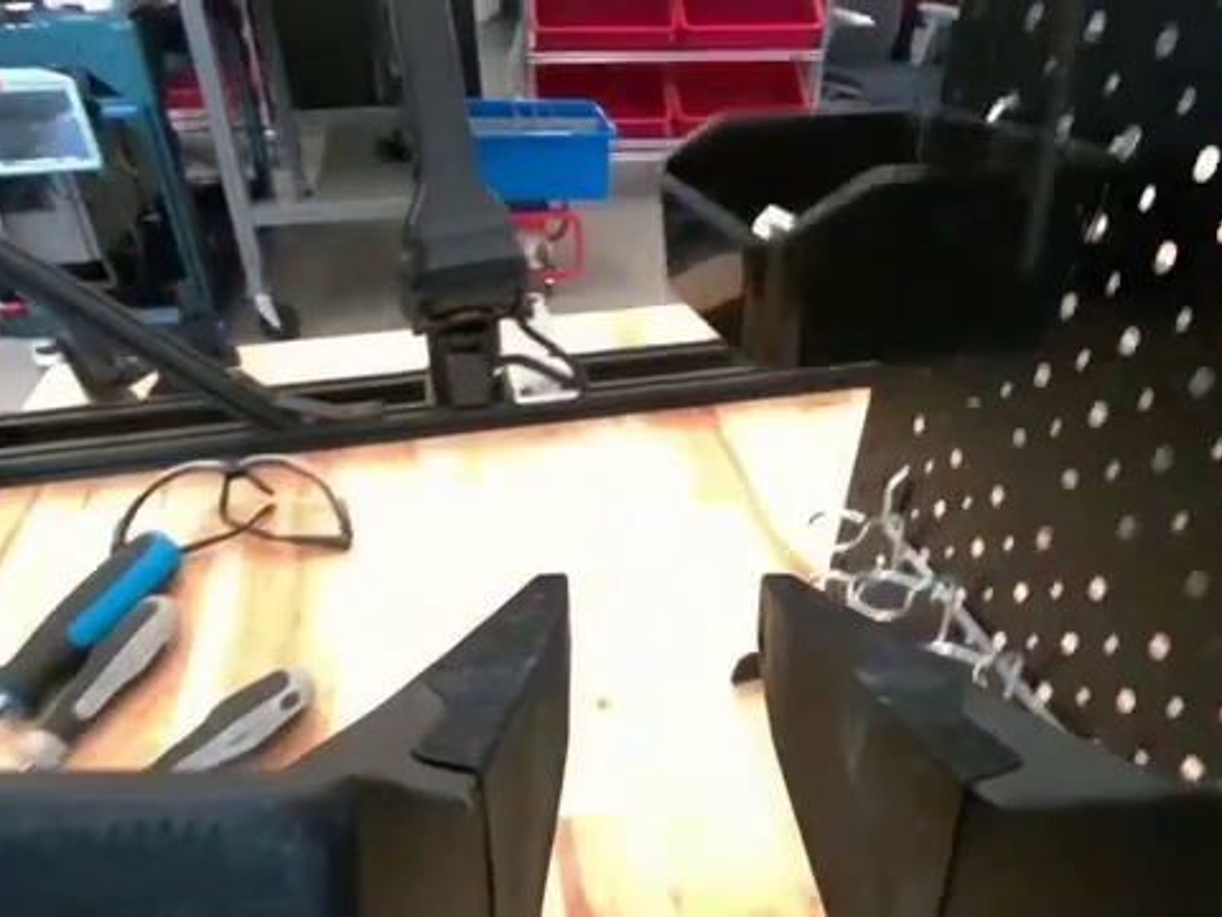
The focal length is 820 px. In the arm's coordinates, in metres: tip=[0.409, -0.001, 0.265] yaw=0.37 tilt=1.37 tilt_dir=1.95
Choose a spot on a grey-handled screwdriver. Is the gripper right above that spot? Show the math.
Grey-handled screwdriver: pixel (123, 653)
Spot straight below the gripper: below the picture
Offset right in the picture ≈ -0.261 m
Offset up in the picture ≈ 0.220 m
Picture right, in the arm's axes = (cos(yaw), sin(yaw)) = (cos(0.37), sin(0.37)) = (0.932, 0.362)
Picture up, in the arm's axes = (-sin(yaw), cos(yaw)) = (-0.362, 0.932)
Move = offset right * picture right + offset up * picture up = -0.261 * (0.932, 0.362) + 0.220 * (-0.362, 0.932) = (-0.323, 0.111) m
New position = tip + move = (0.409, -0.001) + (-0.323, 0.111) = (0.086, 0.110) m
Length of the move = sqrt((-0.323)^2 + 0.111^2) = 0.342 m
Lined up (within 0.02 m)? 0.342 >= 0.02, so no
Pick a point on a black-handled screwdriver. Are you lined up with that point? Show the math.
Black-handled screwdriver: pixel (16, 686)
Spot straight below the gripper: below the picture
Offset right in the picture ≈ -0.303 m
Offset up in the picture ≈ 0.197 m
Picture right, in the arm's axes = (cos(yaw), sin(yaw)) = (cos(0.37), sin(0.37)) = (0.932, 0.362)
Picture up, in the arm's axes = (-sin(yaw), cos(yaw)) = (-0.362, 0.932)
Move = offset right * picture right + offset up * picture up = -0.303 * (0.932, 0.362) + 0.197 * (-0.362, 0.932) = (-0.354, 0.074) m
New position = tip + move = (0.409, -0.001) + (-0.354, 0.074) = (0.055, 0.073) m
Length of the move = sqrt((-0.354)^2 + 0.074^2) = 0.362 m
Lined up (within 0.02 m)? 0.362 >= 0.02, so no
